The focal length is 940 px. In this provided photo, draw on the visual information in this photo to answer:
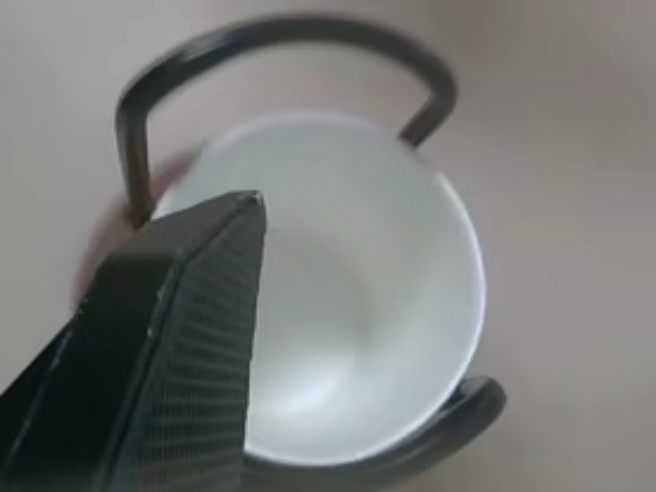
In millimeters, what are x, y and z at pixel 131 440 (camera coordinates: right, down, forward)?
(-13, 13, 66)

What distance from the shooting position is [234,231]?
92mm

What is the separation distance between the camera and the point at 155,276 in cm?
7.8

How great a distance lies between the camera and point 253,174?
235 millimetres

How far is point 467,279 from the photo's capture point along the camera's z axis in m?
0.22

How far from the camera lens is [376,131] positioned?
223mm

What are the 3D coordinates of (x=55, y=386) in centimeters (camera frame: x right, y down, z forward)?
(-1.9, 1.0, 7.0)

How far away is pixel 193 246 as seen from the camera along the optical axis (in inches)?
3.28

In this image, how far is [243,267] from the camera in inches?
3.84

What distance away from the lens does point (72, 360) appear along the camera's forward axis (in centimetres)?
7.2

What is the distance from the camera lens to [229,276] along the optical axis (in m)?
0.09

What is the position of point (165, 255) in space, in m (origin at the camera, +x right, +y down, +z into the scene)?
(-0.014, 0.001, 0.082)
